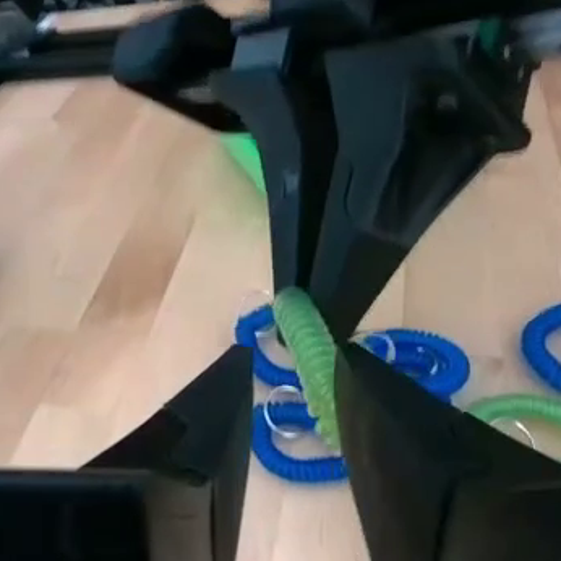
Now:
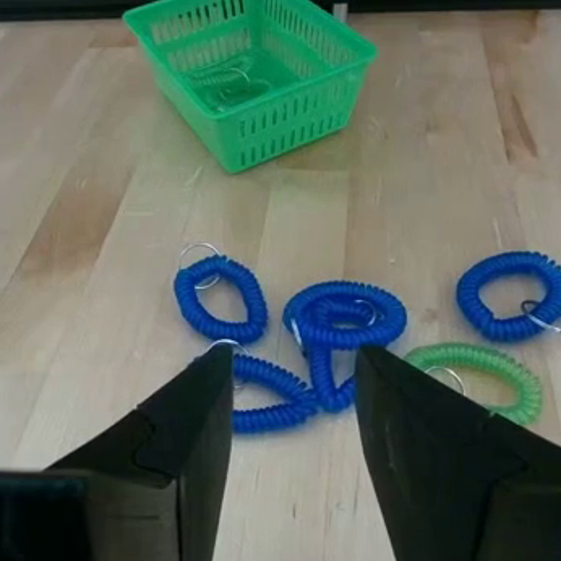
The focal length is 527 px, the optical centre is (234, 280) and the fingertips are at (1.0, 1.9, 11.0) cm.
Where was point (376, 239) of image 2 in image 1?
[436, 287]
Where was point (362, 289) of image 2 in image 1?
[423, 337]
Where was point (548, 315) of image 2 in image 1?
out of view
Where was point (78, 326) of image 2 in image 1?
[143, 371]
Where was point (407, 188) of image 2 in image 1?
[467, 235]
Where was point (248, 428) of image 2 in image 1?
[310, 478]
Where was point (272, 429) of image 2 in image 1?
[333, 480]
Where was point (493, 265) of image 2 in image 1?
[560, 313]
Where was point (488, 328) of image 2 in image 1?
[557, 379]
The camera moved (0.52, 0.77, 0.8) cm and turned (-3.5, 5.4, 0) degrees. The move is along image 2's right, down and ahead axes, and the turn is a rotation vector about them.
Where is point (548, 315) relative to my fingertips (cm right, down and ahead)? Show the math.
Same point in image 1: out of view, so can't triangulate
Depth ≈ 24.1 cm
Right of the camera = (x − centre x) × depth ÷ focal length = (548 − 234) × 24.1 ÷ 527 = 14.4 cm
Down from the camera = (y − centre y) × depth ÷ focal length = (315 − 280) × 24.1 ÷ 527 = 1.6 cm
Offset = (right, down, depth) − fingertips = (14.4, 1.6, 24.1) − (1.0, 1.9, 11.0) = (13.4, -0.3, 13.1) cm
Between the fingers? no
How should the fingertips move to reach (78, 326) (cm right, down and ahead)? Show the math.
Same point in image 1: (143, 371)
Lens distortion: small
Corrected for the turn = (143, 371) rotated by (3.5, -5.4, 0) degrees = (92, 340)
Shift in x = 92 − 78 = 14 px
Pixels from centre = 92 − 234 = -142 px
Depth = (focal length × move right − pixels from centre × move ahead) ÷ shift = (527 × 0.52 − (-142) × 0.8) ÷ 14 = (274.04 − (-113.6)) ÷ 14 = 387.64 ÷ 14 = 27.7 cm
Right of the camera = (x − centre x) × depth ÷ focal length = (78 − 234) × 27.7 ÷ 527 = -8.2 cm
Down from the camera = (y − centre y) × depth ÷ focal length = (326 − 280) × 27.7 ÷ 527 = 2.4 cm
Offset = (right, down, depth) − fingertips = (-8.2, 2.4, 27.7) − (1.0, 1.9, 11.0) = (-9.2, 0.5, 16.7) cm
Between the fingers? no
